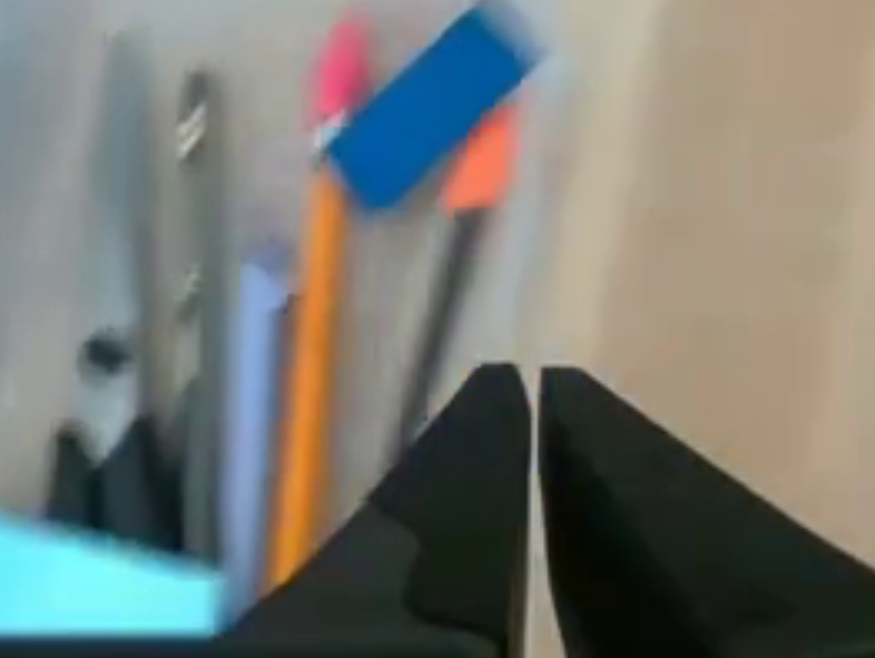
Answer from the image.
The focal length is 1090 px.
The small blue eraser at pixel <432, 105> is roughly 2 cm across.
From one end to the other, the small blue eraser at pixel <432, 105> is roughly 5 cm.
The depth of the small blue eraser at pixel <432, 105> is 23 cm.
